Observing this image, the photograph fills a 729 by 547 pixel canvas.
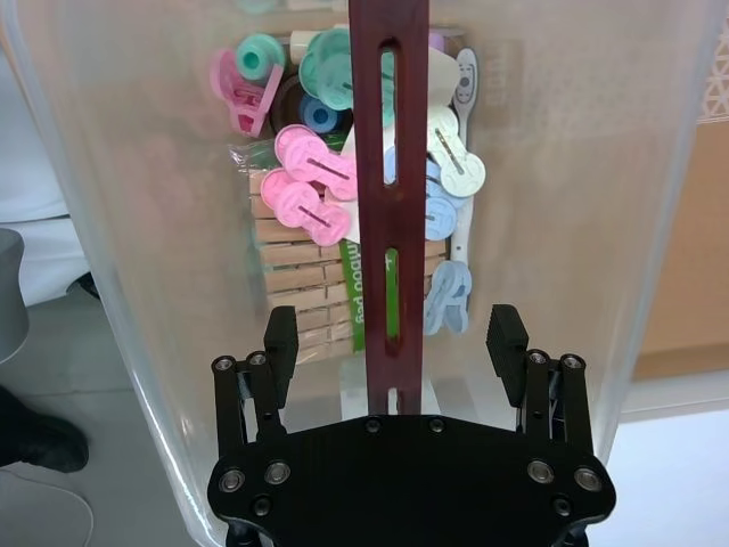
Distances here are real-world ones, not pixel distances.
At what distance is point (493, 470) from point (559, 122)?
0.238 m

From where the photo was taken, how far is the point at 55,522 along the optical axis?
1.087m

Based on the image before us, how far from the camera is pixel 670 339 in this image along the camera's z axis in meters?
0.366

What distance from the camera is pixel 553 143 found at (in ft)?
0.930

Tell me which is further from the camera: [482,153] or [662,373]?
[662,373]

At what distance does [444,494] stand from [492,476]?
0.51 inches

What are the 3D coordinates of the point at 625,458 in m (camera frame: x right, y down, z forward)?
(0.224, 0.157, 0.377)

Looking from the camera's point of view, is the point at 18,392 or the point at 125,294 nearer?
the point at 125,294

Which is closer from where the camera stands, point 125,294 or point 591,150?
point 125,294

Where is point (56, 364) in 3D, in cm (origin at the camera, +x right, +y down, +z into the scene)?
(-64.2, 18.9, 92.8)

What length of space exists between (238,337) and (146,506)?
104.1cm

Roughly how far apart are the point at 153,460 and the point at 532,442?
1151 mm

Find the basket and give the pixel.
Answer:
(137,228)

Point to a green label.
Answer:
(354, 292)

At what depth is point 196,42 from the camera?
242 millimetres

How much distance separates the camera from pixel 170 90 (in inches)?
9.86

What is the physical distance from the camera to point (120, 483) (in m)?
1.068

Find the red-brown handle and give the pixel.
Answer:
(388, 138)

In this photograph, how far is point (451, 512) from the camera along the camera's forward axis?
101 millimetres

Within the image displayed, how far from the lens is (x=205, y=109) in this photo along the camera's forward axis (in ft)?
0.848
